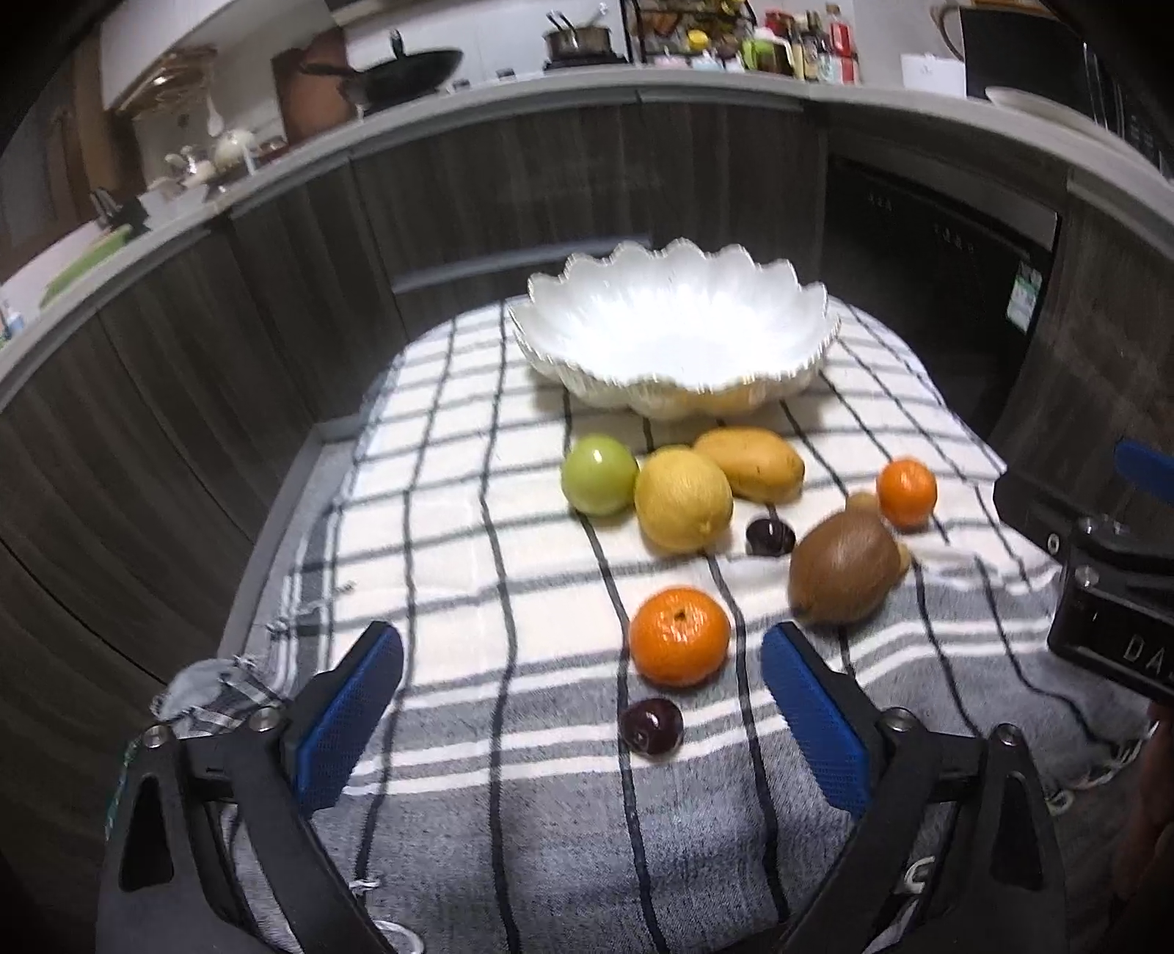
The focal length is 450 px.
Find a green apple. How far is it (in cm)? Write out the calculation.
Position in the image: (599, 474)
Edges: (597, 518), (601, 433)
Size in pixels = sqrt((601 - 597)**2 + (518 - 433)**2) = 85 px
Real size ~ 5.1 cm
Depth = focal length * real size / size in pixels = 450 * 5.1 / 85 = 27.0 cm
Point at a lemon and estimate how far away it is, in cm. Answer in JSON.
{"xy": [683, 500], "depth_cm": 22.9}
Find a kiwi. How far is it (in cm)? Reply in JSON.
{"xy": [844, 577], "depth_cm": 18.7}
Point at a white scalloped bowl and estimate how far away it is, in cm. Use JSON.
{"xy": [808, 323], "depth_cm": 34.8}
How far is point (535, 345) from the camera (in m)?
0.36
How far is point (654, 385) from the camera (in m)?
0.27
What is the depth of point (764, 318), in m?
0.40
